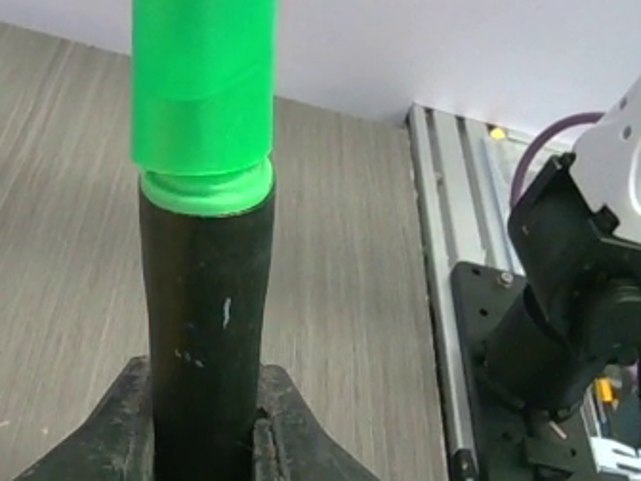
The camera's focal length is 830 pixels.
[INFO] estimated depth of point x=355, y=39: 71.4 cm
[INFO] measured depth of point x=166, y=155: 8.9 cm
[INFO] point x=443, y=214 distance to camera: 64.8 cm
[INFO] point x=619, y=302 or point x=229, y=250 farther away: point x=619, y=302
